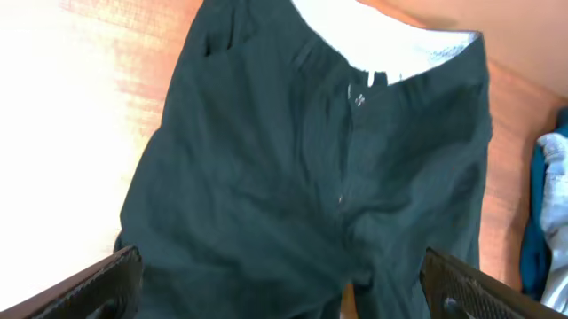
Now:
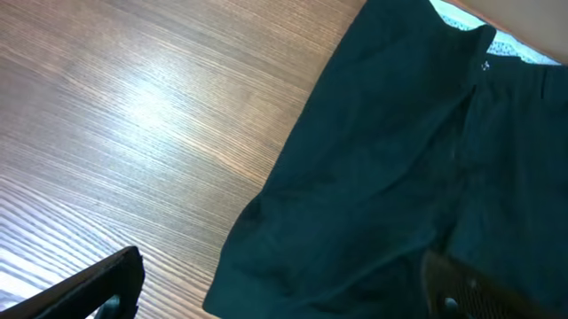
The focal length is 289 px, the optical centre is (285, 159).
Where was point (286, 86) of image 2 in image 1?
[125, 98]
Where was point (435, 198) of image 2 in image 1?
[328, 189]
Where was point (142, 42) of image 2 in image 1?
out of view
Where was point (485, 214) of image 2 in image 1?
[379, 192]
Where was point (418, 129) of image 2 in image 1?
[296, 119]
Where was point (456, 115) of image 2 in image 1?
[334, 94]
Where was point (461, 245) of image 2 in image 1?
[362, 231]
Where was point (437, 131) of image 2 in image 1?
[318, 116]
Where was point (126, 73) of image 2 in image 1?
out of view
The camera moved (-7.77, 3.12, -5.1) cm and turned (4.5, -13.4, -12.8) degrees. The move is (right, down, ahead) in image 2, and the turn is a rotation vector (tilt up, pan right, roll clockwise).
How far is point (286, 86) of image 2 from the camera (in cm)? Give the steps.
Same point in image 1: (125, 98)
Lens distortion: small
With the camera's turn undone = (125, 98) rotated by (-4.5, 13.4, 12.8) degrees = (219, 102)
Parallax in x = 219 − 286 = -67 px
Pixels from centre = 219 − 285 = -66 px
Depth = (focal length × move right − pixels from centre × move ahead) ÷ parallax = (289 × (-7.77) − (-66) × (-5.1)) ÷ (-67) = (-2245.53 − 336.6) ÷ (-67) = -2582.13 ÷ (-67) = 38.5 cm
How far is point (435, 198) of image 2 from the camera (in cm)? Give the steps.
Same point in image 1: (328, 189)
Lens distortion: small
With the camera's turn undone = (328, 189) rotated by (-4.5, 13.4, 12.8) degrees = (390, 232)
Parallax in x = 390 − 435 = -45 px
Pixels from centre = 390 − 285 = 105 px
Depth = (focal length × move right − pixels from centre × move ahead) ÷ parallax = (289 × (-7.77) − 105 × (-5.1)) ÷ (-45) = (-2245.53 − (-535.5)) ÷ (-45) = -1710.03 ÷ (-45) = 38.0 cm
